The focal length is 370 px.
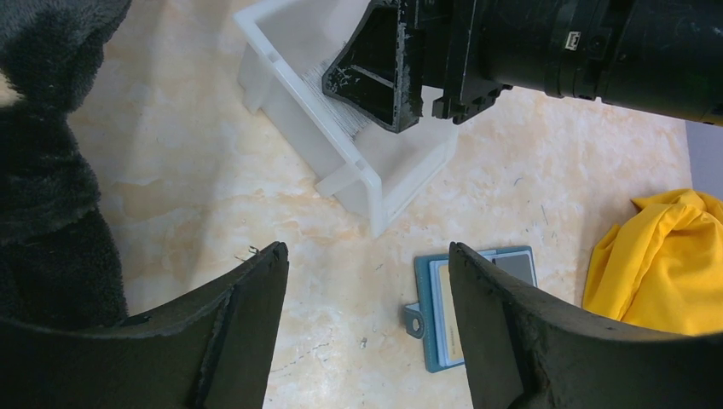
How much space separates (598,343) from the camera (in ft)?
0.174

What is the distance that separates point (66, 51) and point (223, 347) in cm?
11.6

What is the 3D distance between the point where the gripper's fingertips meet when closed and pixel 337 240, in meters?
0.167

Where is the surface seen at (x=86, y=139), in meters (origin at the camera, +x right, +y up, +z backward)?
(-0.190, 0.044, -0.246)

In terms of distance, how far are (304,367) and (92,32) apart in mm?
246

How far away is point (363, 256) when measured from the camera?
0.322 m

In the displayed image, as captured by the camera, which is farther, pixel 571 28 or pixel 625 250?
pixel 625 250

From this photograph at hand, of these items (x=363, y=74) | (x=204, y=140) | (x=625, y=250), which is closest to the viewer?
(x=363, y=74)

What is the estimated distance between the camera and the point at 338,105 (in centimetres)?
25.6

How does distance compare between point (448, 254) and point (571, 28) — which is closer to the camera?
point (571, 28)

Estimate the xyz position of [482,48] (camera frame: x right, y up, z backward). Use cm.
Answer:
(5.5, 7.5, -17.5)

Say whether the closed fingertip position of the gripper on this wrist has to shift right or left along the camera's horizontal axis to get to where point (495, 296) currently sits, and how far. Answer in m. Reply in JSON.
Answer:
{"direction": "right", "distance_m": 0.033}

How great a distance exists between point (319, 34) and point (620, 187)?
0.468m

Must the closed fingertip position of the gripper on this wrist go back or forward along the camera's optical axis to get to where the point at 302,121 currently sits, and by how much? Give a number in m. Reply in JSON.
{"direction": "forward", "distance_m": 0.117}

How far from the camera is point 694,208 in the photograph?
41.4 cm

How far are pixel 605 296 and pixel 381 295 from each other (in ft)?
0.912

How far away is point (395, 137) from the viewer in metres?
0.359

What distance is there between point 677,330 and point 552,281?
12.9cm

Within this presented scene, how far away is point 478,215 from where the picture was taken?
1.284ft

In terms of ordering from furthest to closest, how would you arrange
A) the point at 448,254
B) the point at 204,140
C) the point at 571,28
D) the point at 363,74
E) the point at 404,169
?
the point at 448,254 → the point at 404,169 → the point at 204,140 → the point at 363,74 → the point at 571,28

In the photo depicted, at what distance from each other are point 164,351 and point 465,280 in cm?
9.4

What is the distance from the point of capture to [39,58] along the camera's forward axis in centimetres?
11.9

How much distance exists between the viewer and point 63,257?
0.477 feet

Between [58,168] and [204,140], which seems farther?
[204,140]

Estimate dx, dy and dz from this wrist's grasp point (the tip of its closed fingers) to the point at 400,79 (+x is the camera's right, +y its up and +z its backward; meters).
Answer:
(0.016, 0.080, -0.028)

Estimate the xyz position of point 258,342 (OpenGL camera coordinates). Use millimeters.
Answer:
(-33, -42, -112)

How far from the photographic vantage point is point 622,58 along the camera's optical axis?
141 millimetres
